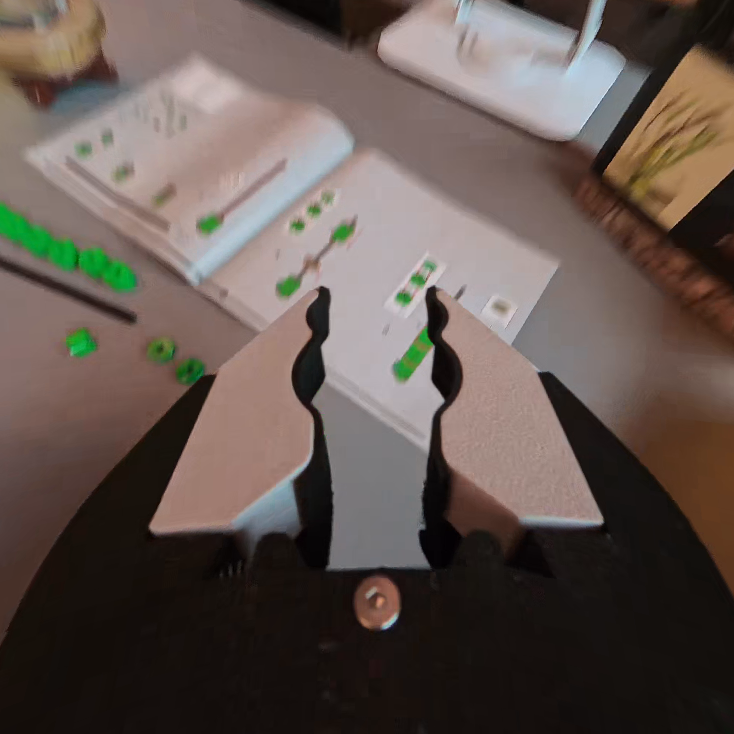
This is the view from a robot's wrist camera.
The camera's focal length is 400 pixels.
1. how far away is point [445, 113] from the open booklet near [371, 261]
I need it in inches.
7.3 inches
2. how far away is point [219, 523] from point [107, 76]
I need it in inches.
17.3 inches
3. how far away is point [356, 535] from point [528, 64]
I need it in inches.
17.8 inches
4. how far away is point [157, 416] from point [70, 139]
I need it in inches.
10.1 inches
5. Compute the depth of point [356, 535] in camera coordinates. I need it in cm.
21.9 centimetres
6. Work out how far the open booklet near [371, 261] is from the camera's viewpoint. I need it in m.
0.283 metres
